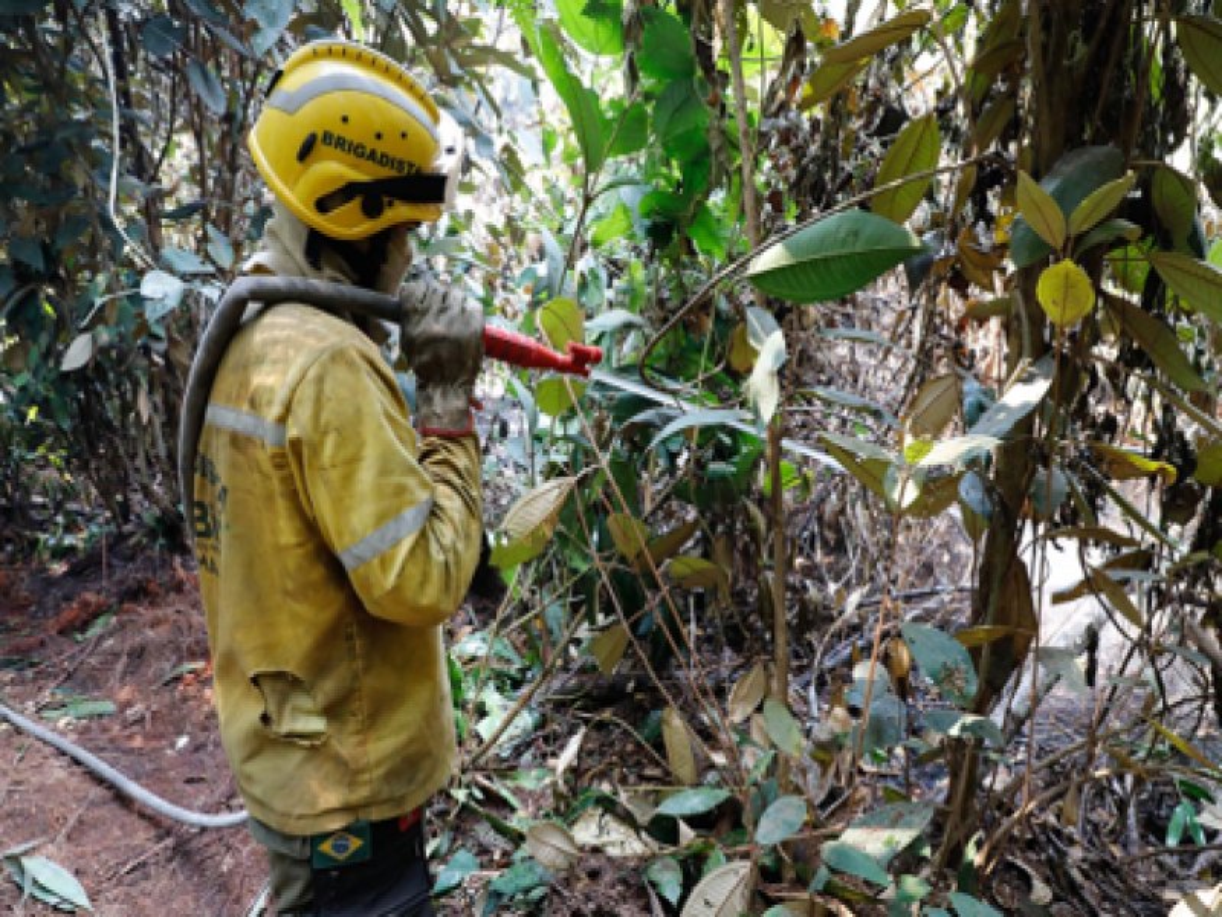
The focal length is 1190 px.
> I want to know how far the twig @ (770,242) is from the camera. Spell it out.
One hundred forty-five centimetres
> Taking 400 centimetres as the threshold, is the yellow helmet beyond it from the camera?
No
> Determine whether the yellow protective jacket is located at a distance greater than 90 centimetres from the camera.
Yes
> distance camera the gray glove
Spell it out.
One hundred fifty-five centimetres
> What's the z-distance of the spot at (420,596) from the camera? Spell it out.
One hundred forty-four centimetres
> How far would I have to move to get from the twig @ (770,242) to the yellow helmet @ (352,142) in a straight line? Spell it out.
Fifty-four centimetres
